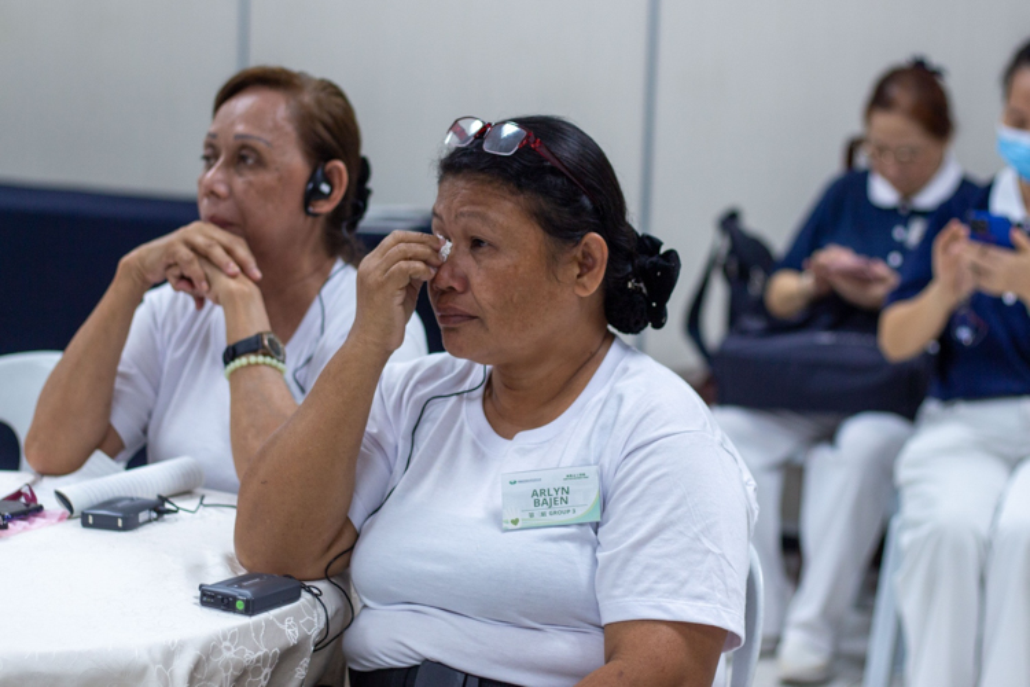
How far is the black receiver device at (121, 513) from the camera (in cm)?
269.5
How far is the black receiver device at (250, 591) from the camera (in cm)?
250.5
